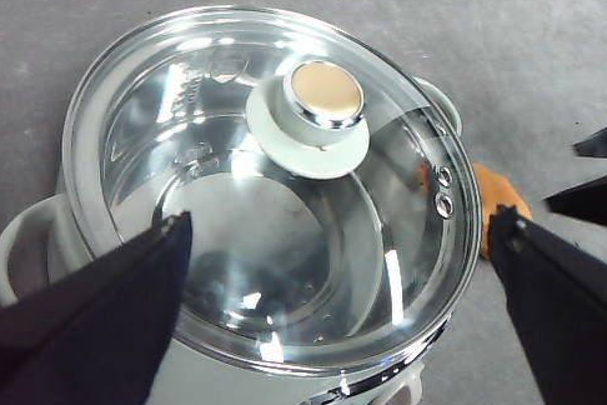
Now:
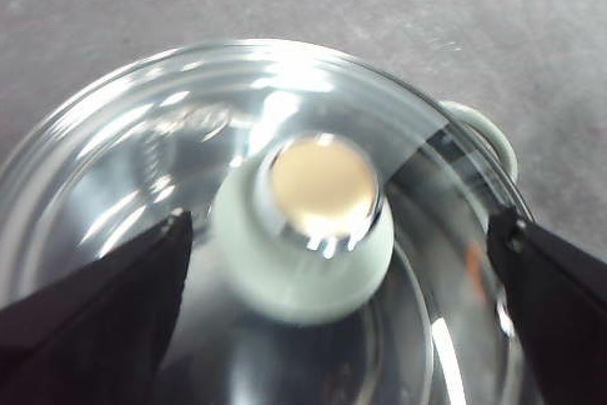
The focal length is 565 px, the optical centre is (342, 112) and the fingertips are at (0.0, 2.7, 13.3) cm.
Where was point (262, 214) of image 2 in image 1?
[286, 105]
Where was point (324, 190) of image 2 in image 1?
[327, 94]
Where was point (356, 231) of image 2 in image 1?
[345, 121]
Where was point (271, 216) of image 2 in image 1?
[292, 104]
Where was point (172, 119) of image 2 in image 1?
[203, 61]
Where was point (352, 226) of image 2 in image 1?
[343, 118]
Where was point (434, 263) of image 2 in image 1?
[385, 193]
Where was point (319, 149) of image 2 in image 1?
[326, 68]
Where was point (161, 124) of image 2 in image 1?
[194, 63]
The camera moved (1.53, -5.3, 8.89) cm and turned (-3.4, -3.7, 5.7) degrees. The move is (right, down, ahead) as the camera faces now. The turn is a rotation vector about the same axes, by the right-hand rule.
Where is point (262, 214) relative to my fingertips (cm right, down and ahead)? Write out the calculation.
Same point in image 1: (286, 105)
Lens distortion: small
Corrected for the turn = (286, 105) rotated by (3.4, 3.7, -5.7) degrees = (320, 75)
Shift in y = 75 - 214 = -139 px
Pixels from centre = 75 - 112 = -37 px
Depth = (focal length * move down - pixels from centre * move ahead) / shift = (565 * (-5.3) - (-37) * 8.89) / (-139) = (-2994.5 - (-328.93)) / (-139) = -2665.57 / (-139) = 19.2 cm
Right of the camera = (x - centre x) * depth / focal length = (262 - 342) * 19.2 / 565 = -2.7 cm
Down from the camera = (y - centre y) * depth / focal length = (214 - 112) * 19.2 / 565 = 3.5 cm
Offset = (right, down, depth) - fingertips = (-2.7, 3.5, 19.2) - (0.0, 2.7, 13.3) = (-2.7, 0.8, 5.9) cm
If I closed now, would that point be between the fingertips? no
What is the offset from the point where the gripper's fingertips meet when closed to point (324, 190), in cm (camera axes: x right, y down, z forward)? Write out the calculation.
Same point in image 1: (327, 94)
Lens distortion: small
Corrected for the turn = (327, 94) rotated by (3.4, 3.7, -5.7) degrees = (360, 60)
Shift in y = 60 - 190 = -130 px
Pixels from centre = 60 - 112 = -52 px
Depth = (focal length * move down - pixels from centre * move ahead) / shift = (565 * (-5.3) - (-52) * 8.89) / (-130) = (-2994.5 - (-462.28)) / (-130) = -2532.22 / (-130) = 19.5 cm
Right of the camera = (x - centre x) * depth / focal length = (324 - 342) * 19.5 / 565 = -0.6 cm
Down from the camera = (y - centre y) * depth / focal length = (190 - 112) * 19.5 / 565 = 2.7 cm
Offset = (right, down, depth) - fingertips = (-0.6, 2.7, 19.5) - (0.0, 2.7, 13.3) = (-0.6, 0.0, 6.2) cm
If I closed now, would that point be between the fingertips? no
